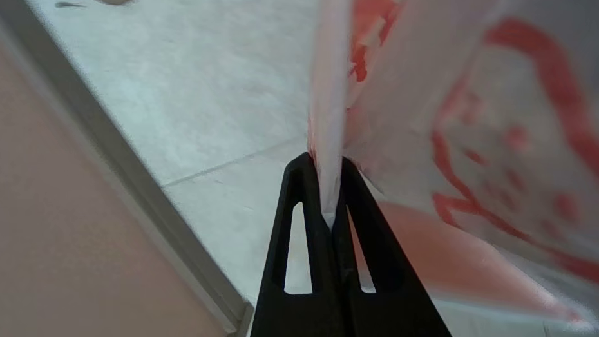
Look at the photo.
Out of pixel (135, 4) and pixel (176, 147), which one is the farther away?

pixel (176, 147)

At what distance from the camera does pixel (169, 236) appear? Write numbers in words.

four hundred six millimetres

I want to know how far pixel (4, 146) is from the camera. Write numbers in words.

two hundred eighty-nine millimetres

